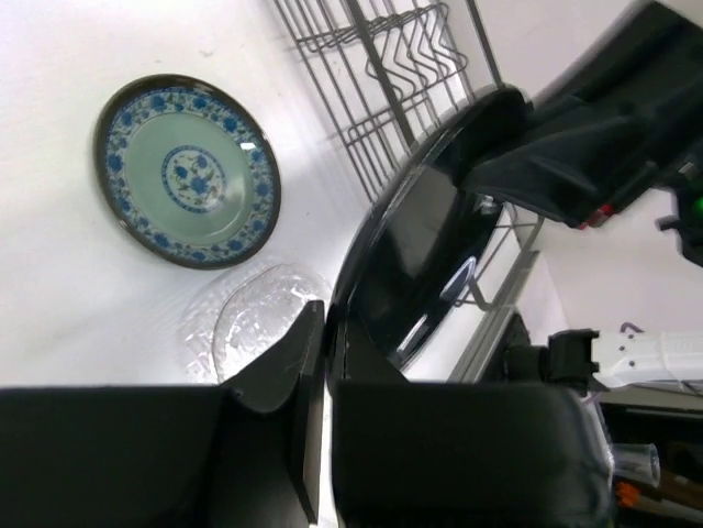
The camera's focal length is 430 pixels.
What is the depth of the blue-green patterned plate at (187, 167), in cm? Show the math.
True size ~ 14.9 cm
Edge pixels: (141, 79), (233, 263)
Size in the image = sqrt((233 - 141)**2 + (263 - 79)**2) = 206 px
Distance from the camera = focal length * true size / size in the image = 430 * 14.9 / 206 = 31.1 cm
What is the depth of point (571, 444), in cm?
3.1
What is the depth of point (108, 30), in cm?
30.8
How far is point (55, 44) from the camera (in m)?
0.282
